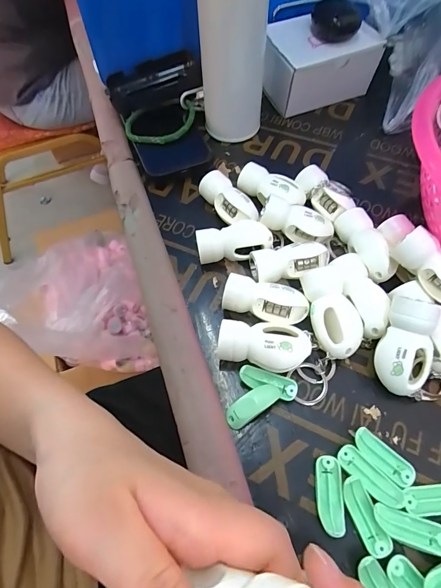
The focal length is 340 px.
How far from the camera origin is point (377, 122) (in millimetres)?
394

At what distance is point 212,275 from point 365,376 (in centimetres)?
14.6

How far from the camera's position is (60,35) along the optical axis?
0.683m

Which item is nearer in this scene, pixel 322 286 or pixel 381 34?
pixel 322 286

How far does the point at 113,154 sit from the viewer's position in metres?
0.380

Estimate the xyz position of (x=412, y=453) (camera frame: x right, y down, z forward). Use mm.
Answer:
(127, 105, 234)

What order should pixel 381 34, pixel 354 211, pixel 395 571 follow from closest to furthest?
pixel 395 571 → pixel 354 211 → pixel 381 34

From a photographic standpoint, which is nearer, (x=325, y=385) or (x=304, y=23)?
(x=325, y=385)

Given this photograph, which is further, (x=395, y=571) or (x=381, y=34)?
(x=381, y=34)

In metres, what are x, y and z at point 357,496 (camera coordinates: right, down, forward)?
(0.085, 0.125, 0.220)

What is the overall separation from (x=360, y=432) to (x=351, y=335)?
0.208 feet

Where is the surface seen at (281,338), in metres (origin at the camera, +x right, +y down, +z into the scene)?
(0.043, 0.031, 0.243)

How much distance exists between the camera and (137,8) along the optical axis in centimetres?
36.9

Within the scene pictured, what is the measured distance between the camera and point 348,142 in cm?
38.2

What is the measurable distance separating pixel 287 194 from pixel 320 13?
0.792 ft

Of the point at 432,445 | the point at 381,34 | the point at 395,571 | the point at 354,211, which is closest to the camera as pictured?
the point at 395,571

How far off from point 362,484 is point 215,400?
10.6 cm

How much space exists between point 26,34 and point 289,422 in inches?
36.52

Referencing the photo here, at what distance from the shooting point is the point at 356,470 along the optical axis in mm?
226

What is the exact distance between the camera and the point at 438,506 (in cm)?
21.5

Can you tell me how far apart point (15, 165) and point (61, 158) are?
203 millimetres

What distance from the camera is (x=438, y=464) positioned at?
0.230m

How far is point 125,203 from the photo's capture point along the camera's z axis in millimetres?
339
